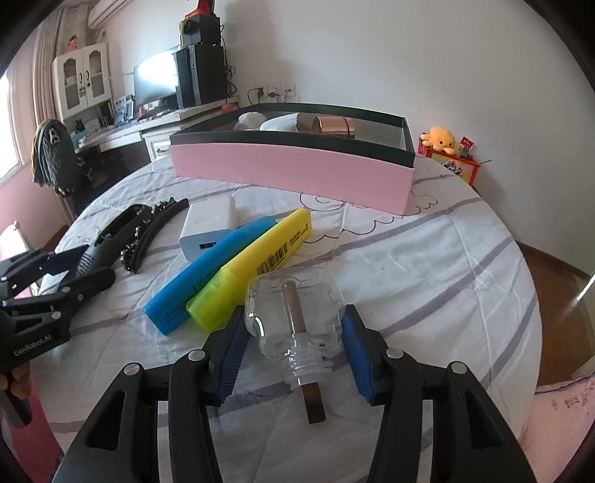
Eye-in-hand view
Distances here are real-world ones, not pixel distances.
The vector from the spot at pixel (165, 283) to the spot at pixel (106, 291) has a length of 5.5 centimetres.
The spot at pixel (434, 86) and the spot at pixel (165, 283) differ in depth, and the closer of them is the spot at pixel (165, 283).
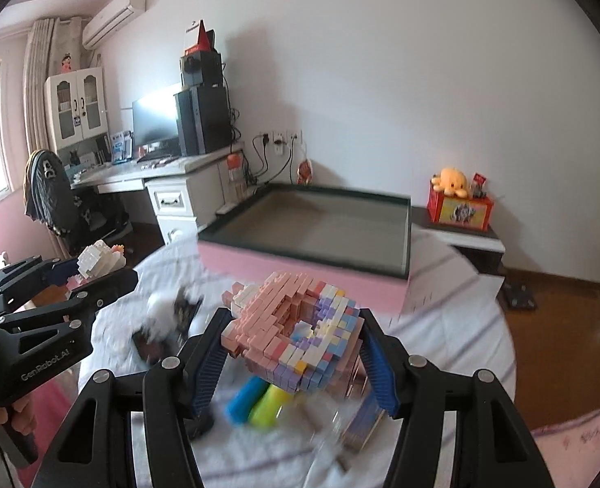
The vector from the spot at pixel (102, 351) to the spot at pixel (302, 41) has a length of 148.5 centimetres.
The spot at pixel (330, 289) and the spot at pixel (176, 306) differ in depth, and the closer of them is the spot at pixel (330, 289).
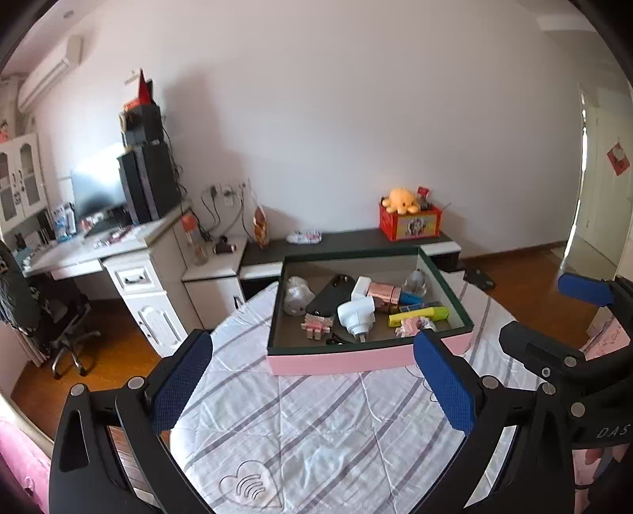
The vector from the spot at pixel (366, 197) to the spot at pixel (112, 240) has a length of 137.1 centimetres.
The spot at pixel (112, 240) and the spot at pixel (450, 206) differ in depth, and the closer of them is the spot at pixel (112, 240).
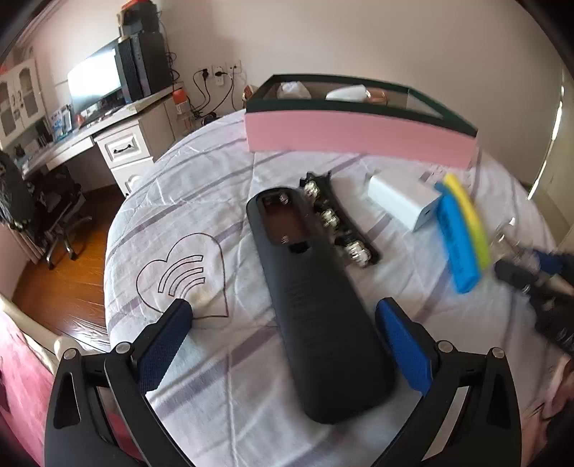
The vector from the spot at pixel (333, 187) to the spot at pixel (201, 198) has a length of 11.0 centimetres.
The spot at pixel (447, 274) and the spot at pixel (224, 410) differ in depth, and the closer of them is the spot at pixel (224, 410).
